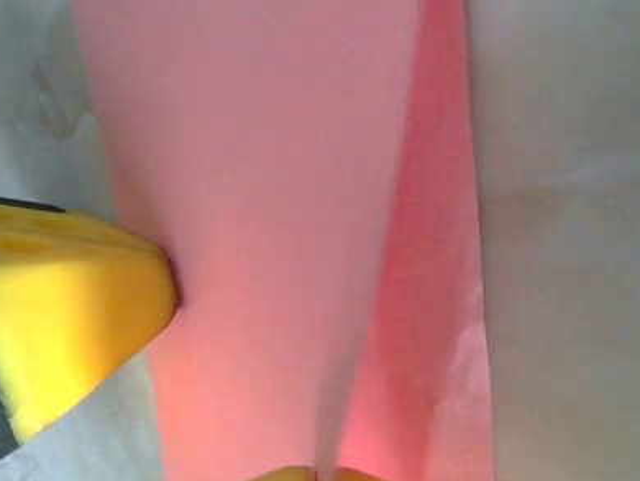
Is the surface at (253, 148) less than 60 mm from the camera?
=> Nope.
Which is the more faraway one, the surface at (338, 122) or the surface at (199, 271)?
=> The surface at (199, 271).
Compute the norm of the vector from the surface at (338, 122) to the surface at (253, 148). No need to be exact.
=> 21 mm.
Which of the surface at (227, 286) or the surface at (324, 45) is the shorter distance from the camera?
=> The surface at (324, 45).
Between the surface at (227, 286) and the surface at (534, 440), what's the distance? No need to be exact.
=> 64 mm.
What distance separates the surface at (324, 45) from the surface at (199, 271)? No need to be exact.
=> 58 mm.
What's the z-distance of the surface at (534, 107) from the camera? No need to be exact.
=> 69 mm.
